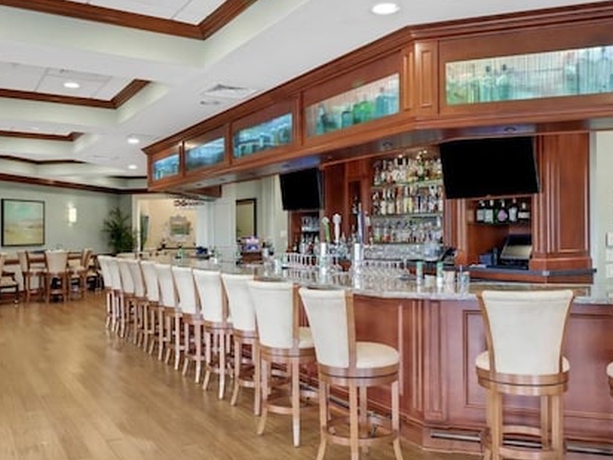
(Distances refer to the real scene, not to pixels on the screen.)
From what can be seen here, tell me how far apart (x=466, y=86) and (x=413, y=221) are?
3896 millimetres

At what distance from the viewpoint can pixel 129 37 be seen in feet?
15.5

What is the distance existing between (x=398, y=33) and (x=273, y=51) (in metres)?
0.98

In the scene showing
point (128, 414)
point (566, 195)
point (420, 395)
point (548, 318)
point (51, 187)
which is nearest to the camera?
point (548, 318)

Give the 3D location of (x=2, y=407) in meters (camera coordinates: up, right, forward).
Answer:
(-1.42, -2.43, 4.65)

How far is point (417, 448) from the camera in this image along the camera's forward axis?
143 inches

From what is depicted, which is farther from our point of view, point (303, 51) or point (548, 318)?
point (303, 51)

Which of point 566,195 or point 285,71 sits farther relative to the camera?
point 566,195

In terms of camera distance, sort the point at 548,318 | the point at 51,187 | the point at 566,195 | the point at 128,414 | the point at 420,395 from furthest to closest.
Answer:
the point at 51,187 → the point at 566,195 → the point at 128,414 → the point at 420,395 → the point at 548,318

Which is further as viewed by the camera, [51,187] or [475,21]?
[51,187]

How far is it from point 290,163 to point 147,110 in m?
1.96

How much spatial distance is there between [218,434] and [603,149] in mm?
5063

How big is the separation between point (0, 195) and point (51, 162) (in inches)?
57.1

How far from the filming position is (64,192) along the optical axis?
1459 cm

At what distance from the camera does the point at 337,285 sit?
4184 millimetres

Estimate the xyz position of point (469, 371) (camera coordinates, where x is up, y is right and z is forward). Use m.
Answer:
(-0.89, 1.02, 3.62)

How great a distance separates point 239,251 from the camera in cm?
1002

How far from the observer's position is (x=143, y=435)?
3948 mm

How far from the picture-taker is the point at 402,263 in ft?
18.5

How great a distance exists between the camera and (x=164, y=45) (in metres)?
4.87

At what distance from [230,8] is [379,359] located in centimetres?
282

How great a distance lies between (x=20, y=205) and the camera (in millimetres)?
13649

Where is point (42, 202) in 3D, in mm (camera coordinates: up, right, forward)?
(658, -6364, 14117)
